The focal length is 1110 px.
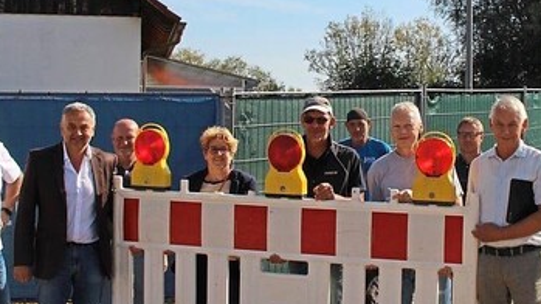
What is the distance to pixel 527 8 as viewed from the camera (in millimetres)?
44279

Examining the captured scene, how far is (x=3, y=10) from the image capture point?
87.0ft

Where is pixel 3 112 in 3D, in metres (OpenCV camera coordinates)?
(-2.30, -0.34, 9.91)

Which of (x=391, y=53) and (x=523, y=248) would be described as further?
(x=391, y=53)

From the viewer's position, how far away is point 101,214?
7094 millimetres

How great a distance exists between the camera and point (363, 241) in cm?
631

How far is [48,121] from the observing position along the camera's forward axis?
9891 millimetres

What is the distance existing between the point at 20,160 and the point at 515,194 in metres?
5.17

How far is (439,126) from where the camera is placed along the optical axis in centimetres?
1489

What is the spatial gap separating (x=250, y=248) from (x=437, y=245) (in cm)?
119

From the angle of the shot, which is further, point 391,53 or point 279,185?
point 391,53

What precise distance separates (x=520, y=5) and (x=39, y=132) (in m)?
37.4

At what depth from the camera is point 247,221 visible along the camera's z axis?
6641 millimetres

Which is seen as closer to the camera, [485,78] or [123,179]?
[123,179]

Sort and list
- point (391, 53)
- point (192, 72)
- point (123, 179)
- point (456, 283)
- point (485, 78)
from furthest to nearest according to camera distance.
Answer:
point (391, 53) → point (485, 78) → point (192, 72) → point (123, 179) → point (456, 283)

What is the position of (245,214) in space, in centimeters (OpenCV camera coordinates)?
(-14, 37, 664)

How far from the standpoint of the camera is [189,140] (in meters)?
9.80

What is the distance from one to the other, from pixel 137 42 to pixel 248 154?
1707 cm

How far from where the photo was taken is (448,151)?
19.8 ft

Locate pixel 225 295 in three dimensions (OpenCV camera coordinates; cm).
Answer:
(-27, 87, 679)

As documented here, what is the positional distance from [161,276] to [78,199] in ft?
2.32

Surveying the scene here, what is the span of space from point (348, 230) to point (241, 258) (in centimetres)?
74

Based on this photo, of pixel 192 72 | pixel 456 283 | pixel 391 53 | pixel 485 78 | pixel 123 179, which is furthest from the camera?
pixel 391 53
